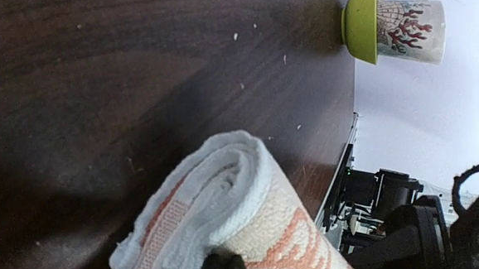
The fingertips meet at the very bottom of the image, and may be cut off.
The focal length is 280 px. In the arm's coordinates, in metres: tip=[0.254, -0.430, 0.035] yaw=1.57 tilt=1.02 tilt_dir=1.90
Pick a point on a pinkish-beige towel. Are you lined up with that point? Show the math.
Pinkish-beige towel: pixel (229, 198)
Going straight down, the gripper lands at: (168, 244)
Error right in the picture ≈ -0.001 m
Error up in the picture ≈ 0.030 m
Picture right, in the arm's axes = (cos(yaw), sin(yaw)) = (cos(1.57), sin(1.57)) = (0.001, 1.000)
Picture up, in the arm's axes = (-sin(yaw), cos(yaw)) = (-1.000, 0.001)
Move = error right × picture right + error up × picture up = -0.001 × (0.001, 1.000) + 0.030 × (-1.000, 0.001) = (-0.030, -0.001) m
Goal = tip + move = (0.254, -0.430) + (-0.030, -0.001) = (0.224, -0.431) m
Distance to move = √((-0.030)² + (-0.001)²) = 0.030 m
Lined up (within 0.02 m)? 0.030 ≥ 0.02, so no
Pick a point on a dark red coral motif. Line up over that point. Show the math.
Dark red coral motif: pixel (409, 31)
Going straight down, the gripper lands at: (168, 244)
Error right in the picture ≈ 0.320 m
Error up in the picture ≈ 0.142 m
Picture right, in the arm's axes = (cos(yaw), sin(yaw)) = (cos(1.57), sin(1.57)) = (0.001, 1.000)
Picture up, in the arm's axes = (-sin(yaw), cos(yaw)) = (-1.000, 0.001)
Move = error right × picture right + error up × picture up = 0.320 × (0.001, 1.000) + 0.142 × (-1.000, 0.001) = (-0.142, 0.320) m
Goal = tip + move = (0.254, -0.430) + (-0.142, 0.320) = (0.112, -0.110) m
Distance to move = √((-0.142)² + 0.320²) = 0.350 m
Lined up before the move (within 0.02 m)? 0.350 ≥ 0.02, so no
